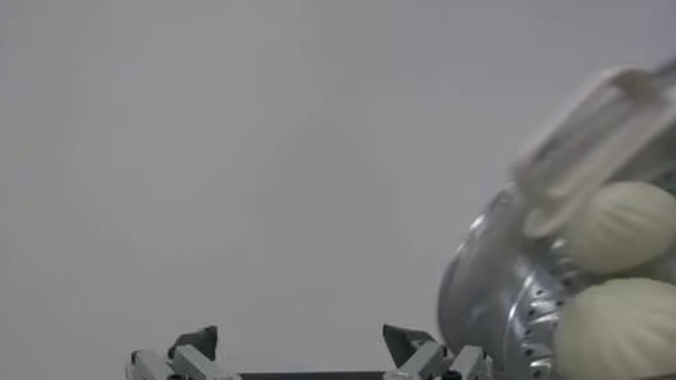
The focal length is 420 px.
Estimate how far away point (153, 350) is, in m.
0.631
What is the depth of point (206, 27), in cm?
57.2
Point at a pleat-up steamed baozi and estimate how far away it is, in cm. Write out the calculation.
Position in the image: (622, 230)
Endpoints: (621, 182), (621, 269)
Size in pixels = 269 - 182 = 87 px
Actual size ≈ 6.4 cm
Depth = focal length × actual size / size in pixels = 420 × 6.4 / 87 = 30.9 cm
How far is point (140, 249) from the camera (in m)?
0.614
